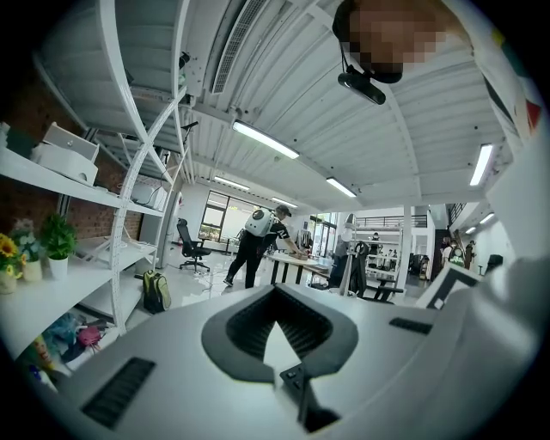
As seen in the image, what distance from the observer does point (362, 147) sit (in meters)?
1.94

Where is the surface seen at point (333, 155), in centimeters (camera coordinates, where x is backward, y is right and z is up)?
(-237.7, 120.4, 134.4)

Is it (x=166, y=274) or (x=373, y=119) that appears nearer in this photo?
(x=373, y=119)

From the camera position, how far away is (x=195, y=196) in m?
4.29

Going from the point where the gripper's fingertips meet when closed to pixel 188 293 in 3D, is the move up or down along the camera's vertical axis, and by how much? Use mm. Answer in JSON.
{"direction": "down", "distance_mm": 988}

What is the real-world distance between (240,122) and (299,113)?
0.89 m

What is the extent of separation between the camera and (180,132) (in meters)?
1.00

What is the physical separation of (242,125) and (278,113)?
60.9cm

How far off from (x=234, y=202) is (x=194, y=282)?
3.29 metres

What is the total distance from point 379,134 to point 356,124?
454 millimetres

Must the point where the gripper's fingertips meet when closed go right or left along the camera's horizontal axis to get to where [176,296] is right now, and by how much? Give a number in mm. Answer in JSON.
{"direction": "left", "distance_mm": 1299}

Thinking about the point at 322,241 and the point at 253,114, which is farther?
the point at 322,241

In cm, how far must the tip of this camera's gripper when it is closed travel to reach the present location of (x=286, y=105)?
222.5

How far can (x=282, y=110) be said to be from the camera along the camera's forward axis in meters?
1.61

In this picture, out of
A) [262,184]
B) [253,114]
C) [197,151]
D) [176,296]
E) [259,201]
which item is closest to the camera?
[176,296]

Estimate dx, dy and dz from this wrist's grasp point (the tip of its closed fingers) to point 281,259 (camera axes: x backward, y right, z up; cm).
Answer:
(-177.7, 8.5, -52.2)

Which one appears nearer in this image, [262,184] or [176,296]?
[176,296]

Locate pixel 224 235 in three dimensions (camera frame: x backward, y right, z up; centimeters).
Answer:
(-457.3, -184.5, -53.4)

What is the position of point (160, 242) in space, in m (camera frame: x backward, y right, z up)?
(-1.836, -2.017, -0.392)

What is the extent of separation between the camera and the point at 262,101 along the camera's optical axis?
150.2cm

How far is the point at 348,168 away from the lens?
2.68 m

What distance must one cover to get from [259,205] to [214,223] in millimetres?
1838

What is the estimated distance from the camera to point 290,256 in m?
2.31

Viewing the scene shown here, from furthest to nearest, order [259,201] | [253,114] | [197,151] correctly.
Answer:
[259,201] > [197,151] > [253,114]

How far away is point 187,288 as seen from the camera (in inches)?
64.36

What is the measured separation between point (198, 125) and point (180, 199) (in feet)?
4.99

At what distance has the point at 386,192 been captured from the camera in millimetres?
3185
